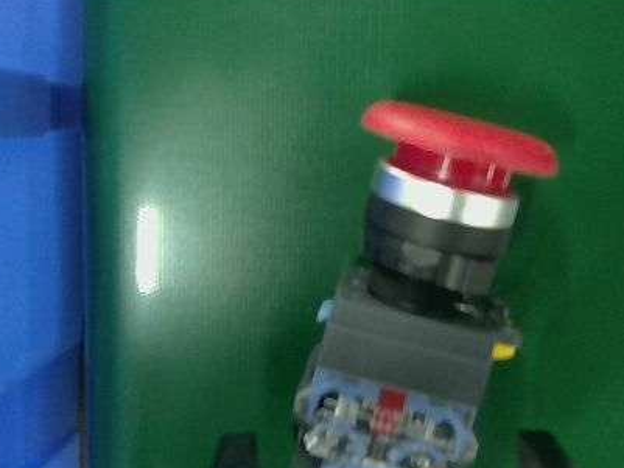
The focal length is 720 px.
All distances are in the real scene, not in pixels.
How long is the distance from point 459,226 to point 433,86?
0.034 metres

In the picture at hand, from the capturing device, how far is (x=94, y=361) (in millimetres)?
178

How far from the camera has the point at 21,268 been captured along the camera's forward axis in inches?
7.25

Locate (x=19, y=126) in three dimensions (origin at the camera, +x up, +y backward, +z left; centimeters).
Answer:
(2.6, -17.4, 7.0)

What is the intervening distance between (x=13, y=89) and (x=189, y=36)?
4.4cm

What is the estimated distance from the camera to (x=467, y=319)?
147mm

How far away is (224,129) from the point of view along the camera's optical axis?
163 millimetres

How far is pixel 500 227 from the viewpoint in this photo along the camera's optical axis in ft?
0.480

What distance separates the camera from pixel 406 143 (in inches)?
5.86

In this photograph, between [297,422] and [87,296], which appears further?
[87,296]

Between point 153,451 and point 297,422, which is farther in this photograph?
point 153,451

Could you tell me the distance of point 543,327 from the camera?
160 mm

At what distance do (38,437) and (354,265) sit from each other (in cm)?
11.2

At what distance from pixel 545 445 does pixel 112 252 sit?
0.104 m

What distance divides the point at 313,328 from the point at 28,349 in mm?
82

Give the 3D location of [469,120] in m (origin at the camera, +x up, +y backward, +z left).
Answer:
(0.023, -0.146, -0.032)

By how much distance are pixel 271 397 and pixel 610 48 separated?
108 mm

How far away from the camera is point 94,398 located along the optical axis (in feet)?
0.590

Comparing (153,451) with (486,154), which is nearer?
(486,154)

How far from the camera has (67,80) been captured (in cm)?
19.2

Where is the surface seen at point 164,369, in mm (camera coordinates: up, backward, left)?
(-32, -171, 35)
